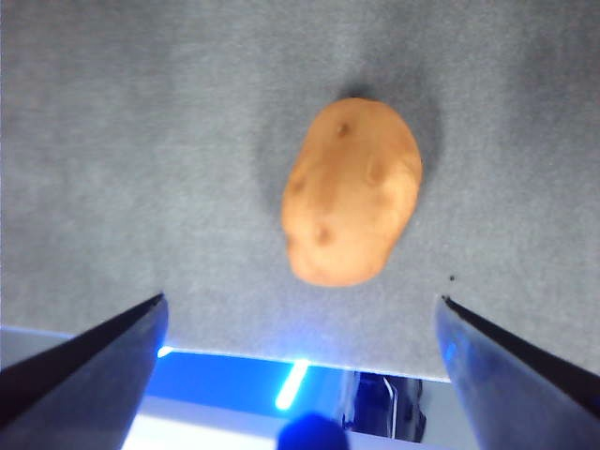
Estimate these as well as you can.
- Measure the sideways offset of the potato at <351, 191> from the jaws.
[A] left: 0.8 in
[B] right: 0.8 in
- [B] right: 0.8 in
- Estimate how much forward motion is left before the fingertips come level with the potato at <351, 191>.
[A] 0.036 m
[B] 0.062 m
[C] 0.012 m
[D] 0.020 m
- [B] 0.062 m
